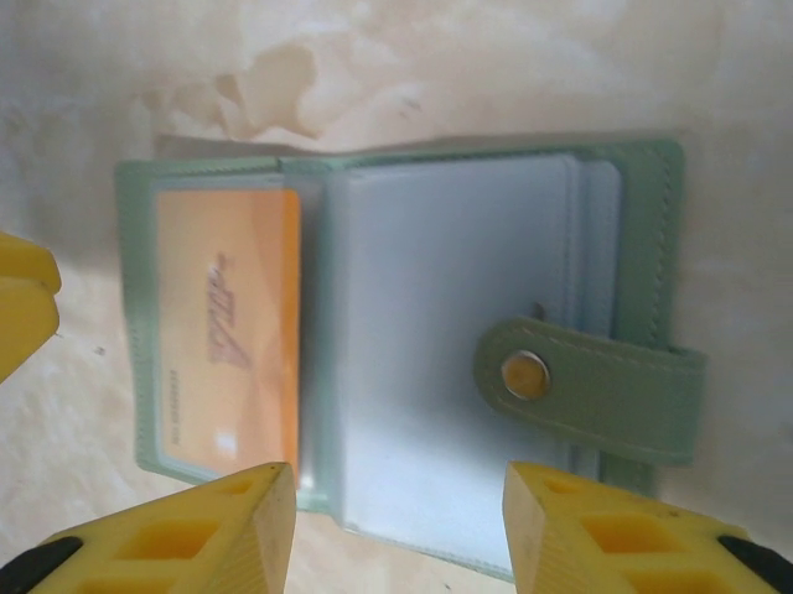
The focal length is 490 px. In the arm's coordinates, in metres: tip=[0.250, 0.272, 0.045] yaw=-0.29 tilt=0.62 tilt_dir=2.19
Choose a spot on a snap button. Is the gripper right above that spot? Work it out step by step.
Snap button: at (524, 371)
Spot straight below the gripper: (455, 440)
Offset right in the picture ≈ 0.017 m
Offset up in the picture ≈ 0.020 m
Picture right, in the arm's axes = (cos(yaw), sin(yaw)) = (cos(-0.29), sin(-0.29)) = (0.958, -0.286)
Picture up, in the arm's axes = (-sin(yaw), cos(yaw)) = (0.286, 0.958)
Move = offset right * picture right + offset up * picture up = 0.017 * (0.958, -0.286) + 0.020 * (0.286, 0.958) = (0.022, 0.014) m
New position = tip + move = (0.250, 0.272) + (0.022, 0.014) = (0.272, 0.286) m
Distance to move = sqrt(0.022^2 + 0.014^2) = 0.026 m
Lined up (within 0.02 m)? 0.026 >= 0.02, so no
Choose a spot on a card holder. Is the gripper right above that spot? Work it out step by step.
Card holder: at (425, 291)
Spot straight below the gripper: (455, 440)
Offset right in the picture ≈ -0.008 m
Offset up in the picture ≈ 0.036 m
Picture right, in the arm's axes = (cos(yaw), sin(yaw)) = (cos(-0.29), sin(-0.29)) = (0.958, -0.286)
Picture up, in the arm's axes = (-sin(yaw), cos(yaw)) = (0.286, 0.958)
Move = offset right * picture right + offset up * picture up = -0.008 * (0.958, -0.286) + 0.036 * (0.286, 0.958) = (0.003, 0.037) m
New position = tip + move = (0.250, 0.272) + (0.003, 0.037) = (0.253, 0.309) m
Distance to move = sqrt(0.003^2 + 0.037^2) = 0.037 m
Lined up (within 0.02 m)? 0.037 >= 0.02, so no
